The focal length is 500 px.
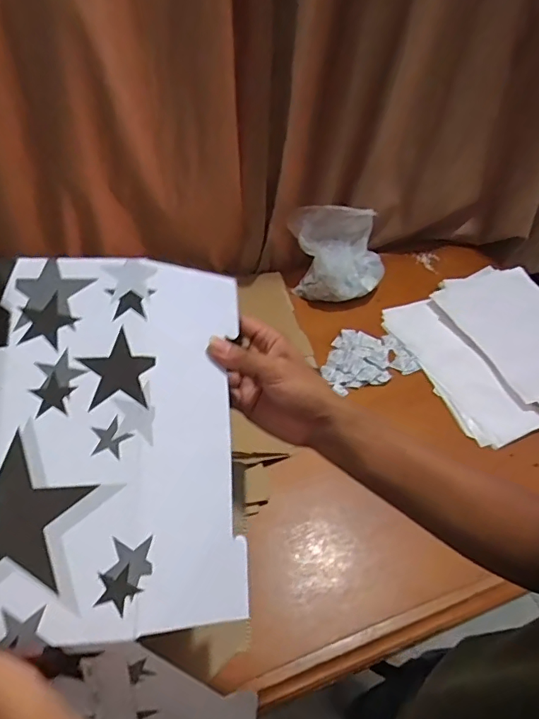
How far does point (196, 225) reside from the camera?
0.960 meters

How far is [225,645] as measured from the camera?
16.65 inches

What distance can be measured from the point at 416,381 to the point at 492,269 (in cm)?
40.0

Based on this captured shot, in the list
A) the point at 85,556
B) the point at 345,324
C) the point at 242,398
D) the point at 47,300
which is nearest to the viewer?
the point at 85,556

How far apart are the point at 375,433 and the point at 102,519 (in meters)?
0.227

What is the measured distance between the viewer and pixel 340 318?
3.680 ft

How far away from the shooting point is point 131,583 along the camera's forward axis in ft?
1.102

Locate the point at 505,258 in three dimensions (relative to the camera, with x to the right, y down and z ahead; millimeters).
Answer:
(618, -265, 1314)

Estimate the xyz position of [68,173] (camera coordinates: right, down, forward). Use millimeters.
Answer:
(-343, -316, 839)

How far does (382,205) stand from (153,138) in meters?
0.911

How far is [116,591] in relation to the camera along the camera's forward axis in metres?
0.333

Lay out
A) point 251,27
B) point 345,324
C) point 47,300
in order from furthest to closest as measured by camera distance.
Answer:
1. point 345,324
2. point 251,27
3. point 47,300

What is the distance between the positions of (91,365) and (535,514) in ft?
1.302

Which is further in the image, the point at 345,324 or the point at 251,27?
the point at 345,324

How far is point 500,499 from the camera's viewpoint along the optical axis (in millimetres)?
438

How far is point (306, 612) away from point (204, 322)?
0.501m

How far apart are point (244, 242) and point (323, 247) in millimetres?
168

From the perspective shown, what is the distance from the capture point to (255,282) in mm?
1112

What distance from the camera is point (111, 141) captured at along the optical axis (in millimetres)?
800

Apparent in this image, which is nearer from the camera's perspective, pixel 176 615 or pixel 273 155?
pixel 176 615

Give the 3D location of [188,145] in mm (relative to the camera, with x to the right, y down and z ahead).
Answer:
(-141, -370, 860)

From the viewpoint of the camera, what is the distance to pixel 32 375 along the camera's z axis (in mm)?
370
